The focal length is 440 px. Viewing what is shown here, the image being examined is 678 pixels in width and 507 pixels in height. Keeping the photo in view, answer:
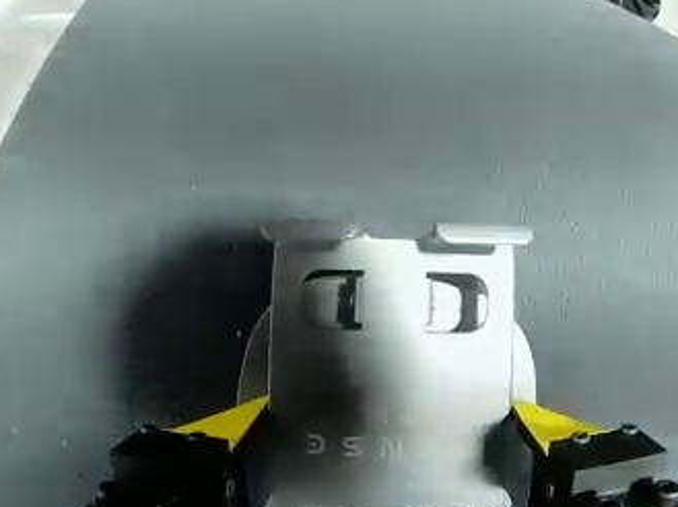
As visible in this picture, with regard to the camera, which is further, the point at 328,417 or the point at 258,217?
the point at 258,217

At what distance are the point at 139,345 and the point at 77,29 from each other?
0.456ft

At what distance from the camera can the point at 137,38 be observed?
0.469ft

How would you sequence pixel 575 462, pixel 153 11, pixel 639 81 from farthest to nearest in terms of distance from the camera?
pixel 153 11 → pixel 639 81 → pixel 575 462

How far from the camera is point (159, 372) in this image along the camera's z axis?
12.2cm

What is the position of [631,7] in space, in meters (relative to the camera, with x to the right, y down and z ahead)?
(0.827, -0.724, 0.901)

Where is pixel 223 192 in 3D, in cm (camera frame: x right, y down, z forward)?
(-3.5, -1.8, 12.8)

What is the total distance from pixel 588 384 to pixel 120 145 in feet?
0.556

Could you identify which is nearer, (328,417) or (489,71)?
(328,417)

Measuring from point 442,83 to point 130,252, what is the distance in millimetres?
112

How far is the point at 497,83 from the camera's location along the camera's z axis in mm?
125

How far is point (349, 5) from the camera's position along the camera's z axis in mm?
135

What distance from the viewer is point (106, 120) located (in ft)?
0.453

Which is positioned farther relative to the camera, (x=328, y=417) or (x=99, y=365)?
(x=99, y=365)

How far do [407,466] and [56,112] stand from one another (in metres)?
0.175

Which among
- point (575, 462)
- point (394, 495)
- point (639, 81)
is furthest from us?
point (639, 81)

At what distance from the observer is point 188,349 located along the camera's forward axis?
0.122 meters

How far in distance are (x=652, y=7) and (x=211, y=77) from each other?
1.370m

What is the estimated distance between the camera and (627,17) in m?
0.124

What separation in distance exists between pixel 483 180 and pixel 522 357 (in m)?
0.052

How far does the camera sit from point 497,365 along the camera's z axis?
0.313 feet

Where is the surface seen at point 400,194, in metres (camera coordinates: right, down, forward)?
(0.018, -0.017, 0.123)

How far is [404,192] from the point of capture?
4.83 inches
